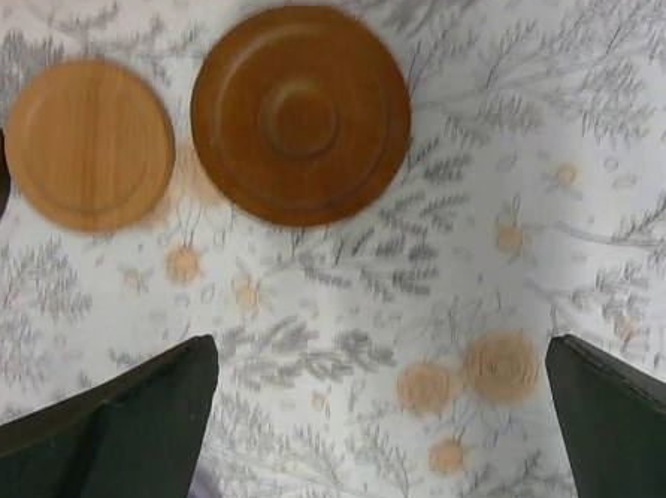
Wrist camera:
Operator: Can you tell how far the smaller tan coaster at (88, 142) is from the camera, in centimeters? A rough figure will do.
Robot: 30 centimeters
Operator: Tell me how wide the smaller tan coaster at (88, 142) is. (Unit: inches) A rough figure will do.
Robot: 4 inches
